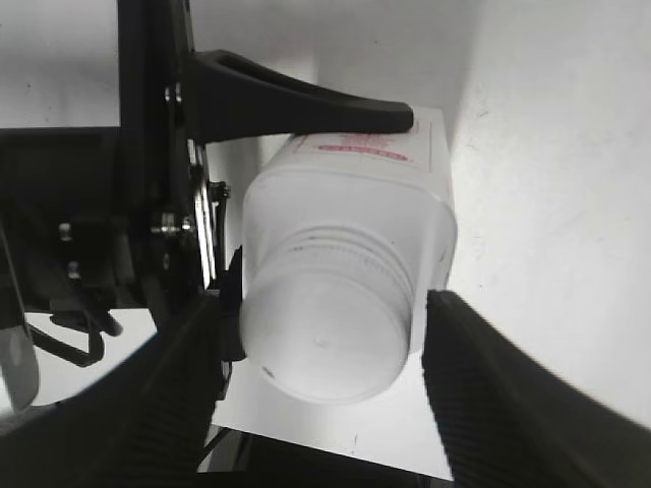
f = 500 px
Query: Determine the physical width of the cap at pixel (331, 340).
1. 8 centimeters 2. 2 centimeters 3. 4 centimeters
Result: 3
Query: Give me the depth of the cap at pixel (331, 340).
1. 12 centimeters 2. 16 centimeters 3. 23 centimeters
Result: 1
